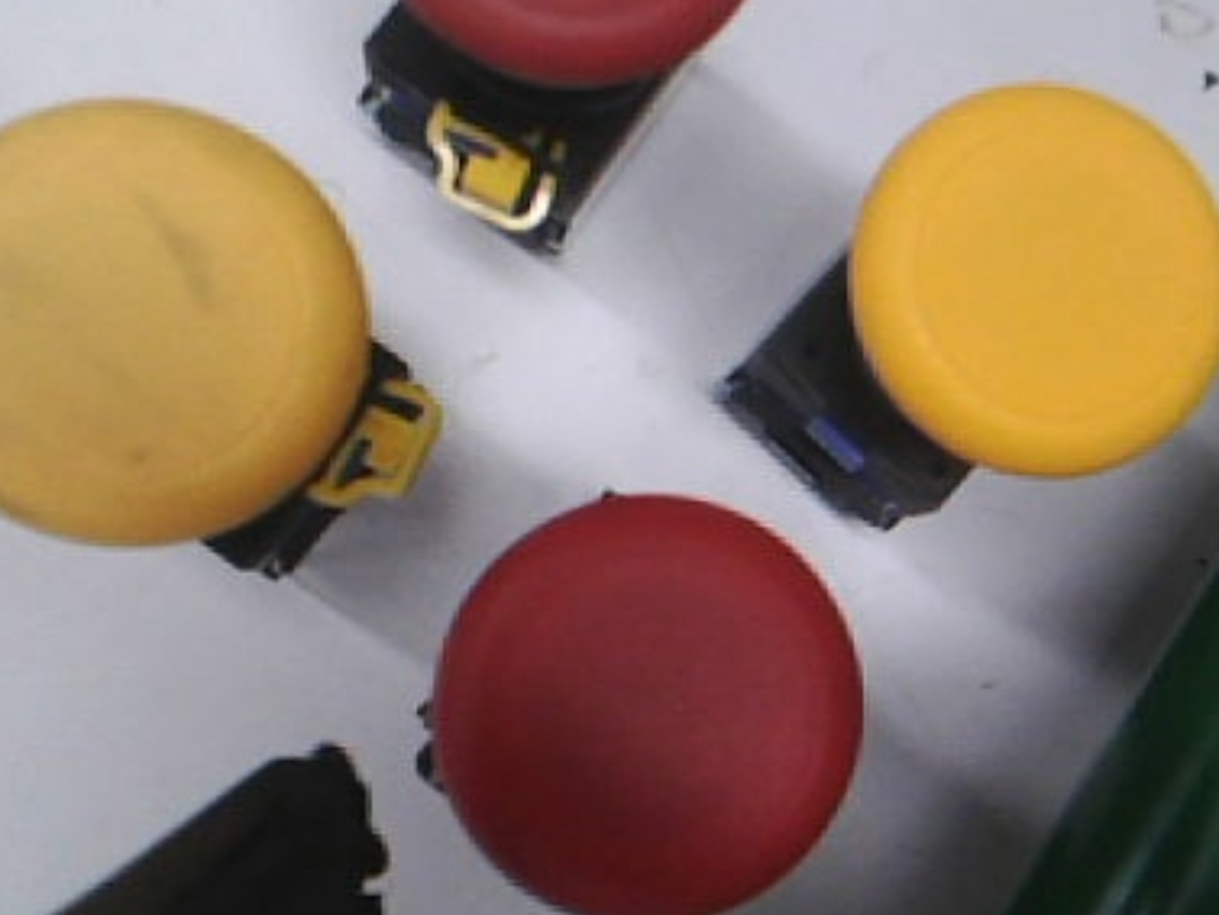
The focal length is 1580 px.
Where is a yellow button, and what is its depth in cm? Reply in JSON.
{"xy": [1039, 269], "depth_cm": 15.0}
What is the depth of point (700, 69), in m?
0.22
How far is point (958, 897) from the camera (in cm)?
22.1
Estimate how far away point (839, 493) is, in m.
0.21
